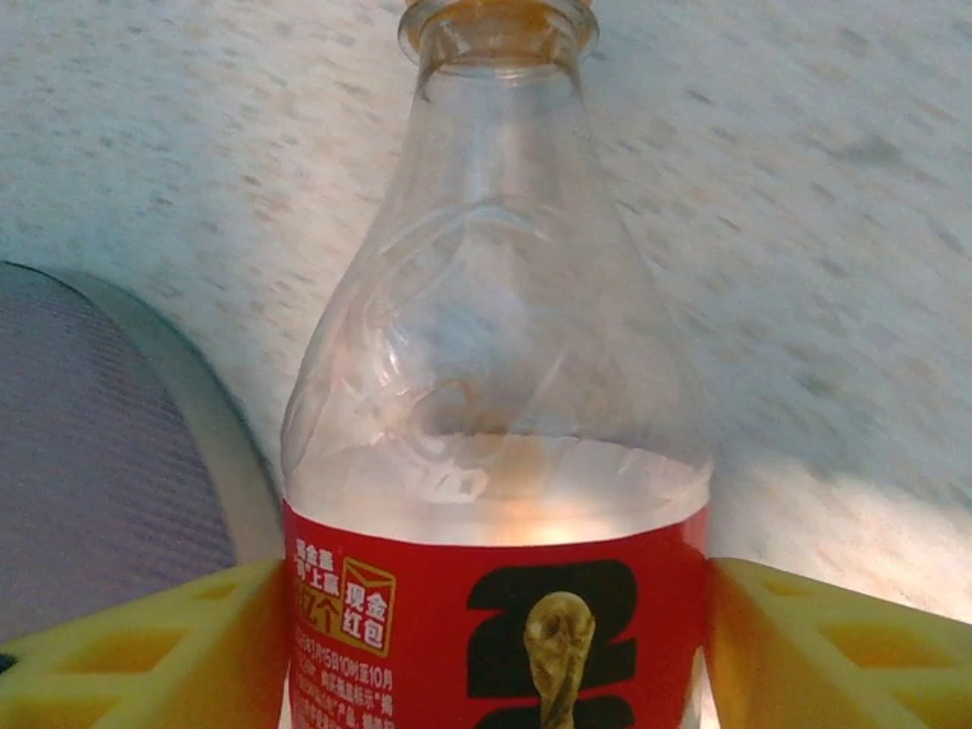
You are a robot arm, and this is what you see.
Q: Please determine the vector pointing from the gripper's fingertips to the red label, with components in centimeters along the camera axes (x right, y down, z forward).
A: (-0.9, -0.3, -2.3)
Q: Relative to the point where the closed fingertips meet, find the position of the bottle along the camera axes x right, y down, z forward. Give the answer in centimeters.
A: (0.0, -2.4, -1.7)
